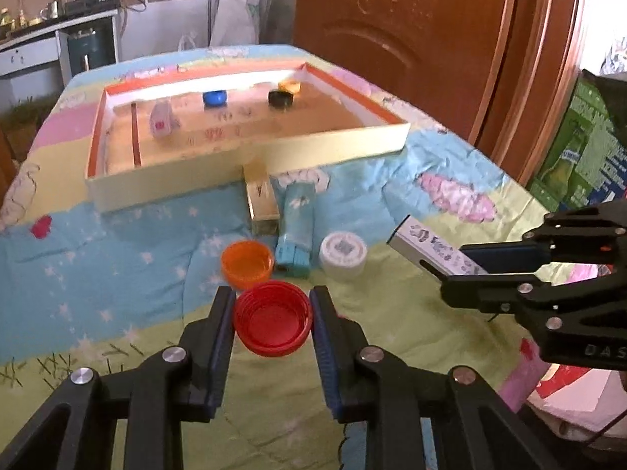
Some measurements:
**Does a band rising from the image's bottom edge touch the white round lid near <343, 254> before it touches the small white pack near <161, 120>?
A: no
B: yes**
B

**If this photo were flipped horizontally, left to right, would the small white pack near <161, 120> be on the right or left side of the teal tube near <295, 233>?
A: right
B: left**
A

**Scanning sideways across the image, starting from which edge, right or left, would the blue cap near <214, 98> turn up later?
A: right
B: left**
A

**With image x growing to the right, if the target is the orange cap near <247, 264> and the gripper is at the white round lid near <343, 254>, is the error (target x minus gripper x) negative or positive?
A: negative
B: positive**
A

